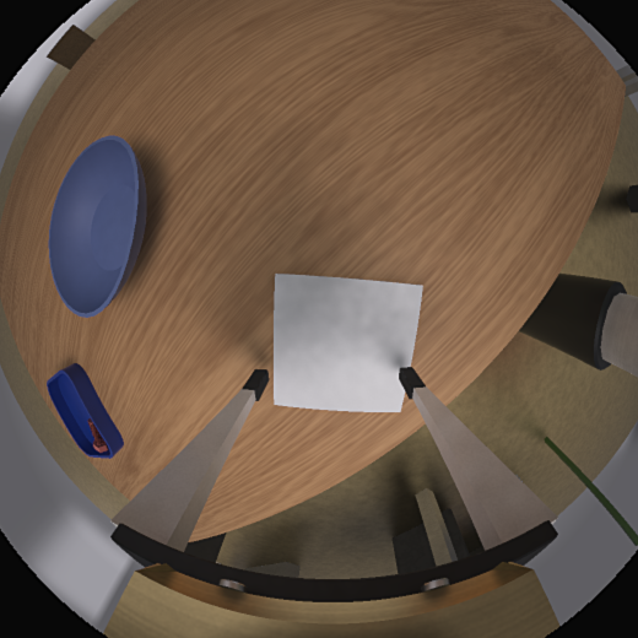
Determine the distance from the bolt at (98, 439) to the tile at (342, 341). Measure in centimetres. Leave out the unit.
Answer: 29.4
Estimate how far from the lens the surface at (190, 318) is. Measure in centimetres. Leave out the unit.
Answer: 14.5
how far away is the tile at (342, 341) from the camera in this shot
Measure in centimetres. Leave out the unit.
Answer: 13.8
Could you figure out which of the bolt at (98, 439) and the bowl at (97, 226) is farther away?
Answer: bolt
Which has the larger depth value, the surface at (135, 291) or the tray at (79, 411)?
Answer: tray at (79, 411)
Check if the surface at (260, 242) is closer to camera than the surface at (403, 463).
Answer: yes
